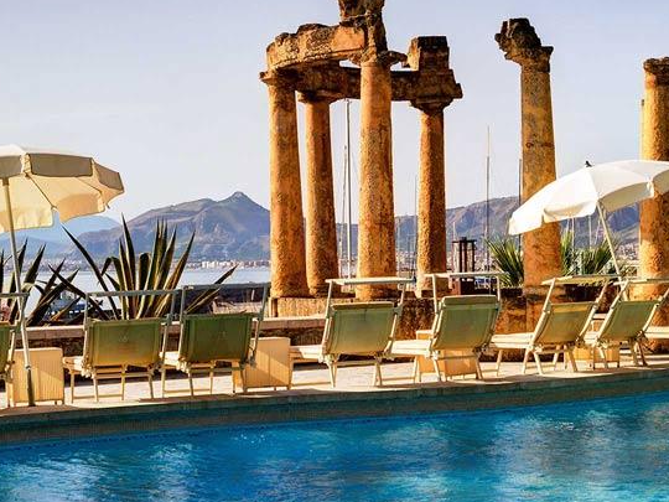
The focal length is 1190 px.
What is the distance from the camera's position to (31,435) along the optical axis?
9.99 meters

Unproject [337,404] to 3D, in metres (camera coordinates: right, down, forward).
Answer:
(0.03, 1.41, 10.98)

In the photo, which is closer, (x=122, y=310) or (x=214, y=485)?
(x=214, y=485)

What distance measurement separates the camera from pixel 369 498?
7564 millimetres

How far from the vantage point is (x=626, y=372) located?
40.8 ft

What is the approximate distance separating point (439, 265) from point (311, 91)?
3.75 metres

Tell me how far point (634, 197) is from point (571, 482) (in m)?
6.32

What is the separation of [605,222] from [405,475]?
6.88 meters

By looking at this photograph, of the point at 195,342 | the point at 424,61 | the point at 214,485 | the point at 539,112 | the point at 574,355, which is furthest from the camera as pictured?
the point at 424,61

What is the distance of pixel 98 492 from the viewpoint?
809 cm

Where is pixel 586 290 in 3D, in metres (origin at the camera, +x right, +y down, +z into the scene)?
(3.73, 0.59, 17.43)

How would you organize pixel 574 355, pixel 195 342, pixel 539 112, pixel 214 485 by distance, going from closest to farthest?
pixel 214 485, pixel 195 342, pixel 574 355, pixel 539 112

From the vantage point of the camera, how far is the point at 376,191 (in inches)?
648

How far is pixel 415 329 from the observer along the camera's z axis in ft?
49.6

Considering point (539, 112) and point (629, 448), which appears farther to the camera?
point (539, 112)

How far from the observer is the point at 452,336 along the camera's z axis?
11758 millimetres

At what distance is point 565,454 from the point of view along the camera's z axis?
894 centimetres

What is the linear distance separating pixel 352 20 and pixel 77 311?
18.2ft

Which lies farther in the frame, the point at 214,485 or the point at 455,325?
the point at 455,325

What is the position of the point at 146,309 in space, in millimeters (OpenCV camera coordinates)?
(-2363, 739, 15333)

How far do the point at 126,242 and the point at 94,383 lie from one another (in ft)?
16.3

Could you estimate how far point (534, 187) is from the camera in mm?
15498

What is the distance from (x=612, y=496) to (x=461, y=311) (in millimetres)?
4381
